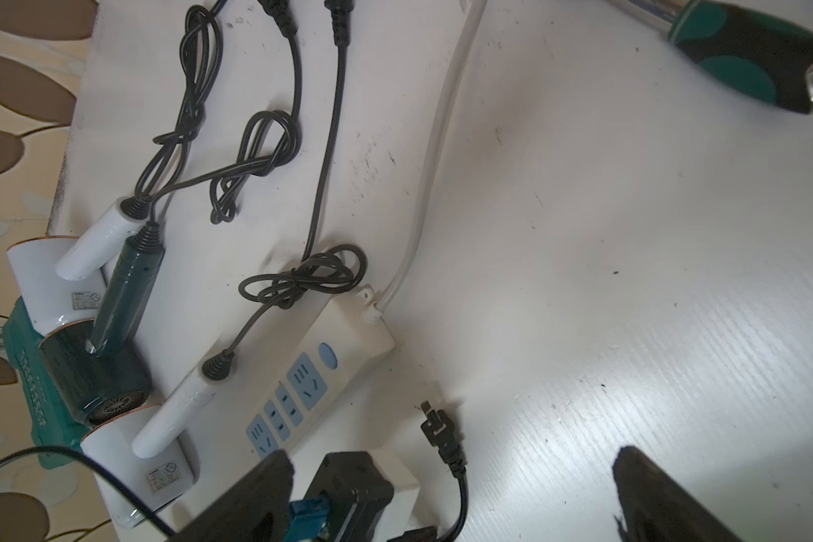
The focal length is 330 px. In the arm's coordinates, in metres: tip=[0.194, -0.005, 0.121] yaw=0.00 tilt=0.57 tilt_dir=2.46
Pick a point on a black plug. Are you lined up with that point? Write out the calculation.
Black plug: at (438, 431)
Spot straight below the gripper: (534, 352)
Gap right in the image ~ -0.061 m
Gap up in the image ~ -0.058 m
Image right, in the arm's axes = (cos(yaw), sin(yaw)) = (cos(0.00), sin(0.00)) = (1.000, 0.000)
Image up, in the arm's axes = (-sin(yaw), cos(yaw)) = (0.000, 1.000)
Move = gap right * image right + gap up * image up = -0.061 * (1.000, 0.000) + (-0.058) * (0.000, 1.000) = (-0.061, -0.058) m
New position = tip + move = (0.194, -0.005) + (-0.061, -0.058) = (0.133, -0.063) m
Distance to move = sqrt((-0.061)**2 + (-0.058)**2) = 0.084 m
Lined up (within 0.02 m)? 0.084 >= 0.02, so no
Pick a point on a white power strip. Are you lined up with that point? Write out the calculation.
White power strip: at (344, 345)
Spot straight below the gripper: (534, 352)
Gap right in the image ~ -0.128 m
Gap up in the image ~ -0.007 m (measured parallel to the ground, though from here the point appears above the landing spot)
Image right, in the arm's axes = (cos(yaw), sin(yaw)) = (cos(0.00), sin(0.00)) = (1.000, 0.000)
Image up, in the arm's axes = (-sin(yaw), cos(yaw)) = (0.000, 1.000)
Move = gap right * image right + gap up * image up = -0.128 * (1.000, 0.000) + (-0.007) * (0.000, 1.000) = (-0.128, -0.007) m
New position = tip + move = (0.194, -0.005) + (-0.128, -0.007) = (0.066, -0.012) m
Distance to move = sqrt((-0.128)**2 + (-0.007)**2) = 0.128 m
Lined up (within 0.02 m)? 0.128 >= 0.02, so no
